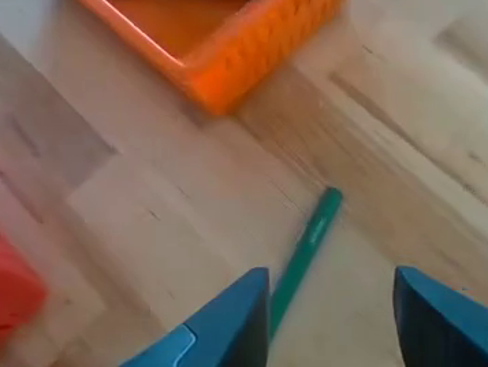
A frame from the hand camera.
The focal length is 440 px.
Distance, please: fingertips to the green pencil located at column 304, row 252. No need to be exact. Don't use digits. six centimetres
